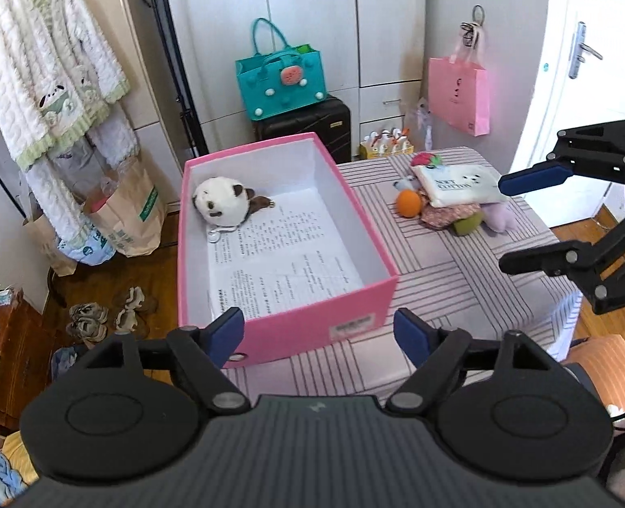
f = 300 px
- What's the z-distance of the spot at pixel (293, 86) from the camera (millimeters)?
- about 918 millimetres
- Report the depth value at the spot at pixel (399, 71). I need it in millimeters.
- about 1155 millimetres
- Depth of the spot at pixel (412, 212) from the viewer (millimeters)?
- about 444 millimetres
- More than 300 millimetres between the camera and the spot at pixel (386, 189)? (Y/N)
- Y
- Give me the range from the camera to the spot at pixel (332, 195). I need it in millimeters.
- about 425 millimetres
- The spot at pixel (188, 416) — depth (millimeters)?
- about 50 millimetres
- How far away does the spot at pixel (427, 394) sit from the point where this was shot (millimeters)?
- about 62 millimetres
